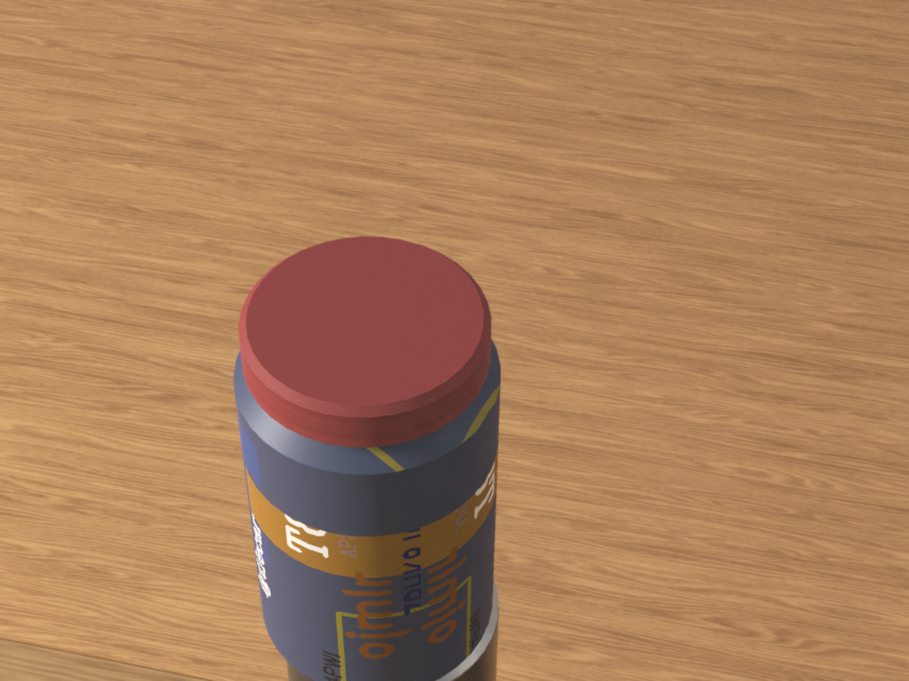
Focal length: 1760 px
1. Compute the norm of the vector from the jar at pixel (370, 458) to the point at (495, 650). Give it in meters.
0.132
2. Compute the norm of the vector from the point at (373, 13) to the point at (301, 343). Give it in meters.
1.800
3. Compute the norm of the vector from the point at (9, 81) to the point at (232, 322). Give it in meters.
0.500
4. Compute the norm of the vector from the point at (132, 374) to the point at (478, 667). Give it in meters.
1.280
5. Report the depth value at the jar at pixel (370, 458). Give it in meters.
0.429
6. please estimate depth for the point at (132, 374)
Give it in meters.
1.759
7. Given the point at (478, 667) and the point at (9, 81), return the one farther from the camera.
point at (9, 81)
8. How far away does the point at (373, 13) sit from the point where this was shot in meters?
2.184
